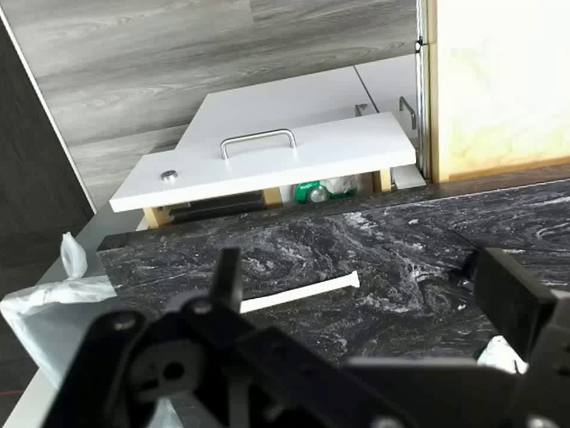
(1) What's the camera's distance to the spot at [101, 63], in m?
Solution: Roughly 1.393 meters
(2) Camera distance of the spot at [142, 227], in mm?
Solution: Roughly 689 millimeters
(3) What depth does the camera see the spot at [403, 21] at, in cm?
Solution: Roughly 132.9 centimeters
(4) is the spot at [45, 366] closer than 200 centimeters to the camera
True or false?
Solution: True
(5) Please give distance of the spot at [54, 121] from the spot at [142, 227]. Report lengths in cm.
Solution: Roughly 103.6 centimeters
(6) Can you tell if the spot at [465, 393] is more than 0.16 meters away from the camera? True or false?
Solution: False
